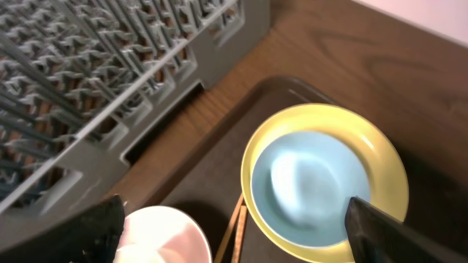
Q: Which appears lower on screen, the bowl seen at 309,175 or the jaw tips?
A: The jaw tips
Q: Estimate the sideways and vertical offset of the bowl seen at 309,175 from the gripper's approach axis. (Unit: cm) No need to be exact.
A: Right: 9 centimetres; down: 10 centimetres
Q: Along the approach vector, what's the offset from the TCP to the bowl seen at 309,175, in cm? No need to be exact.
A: Approximately 17 centimetres
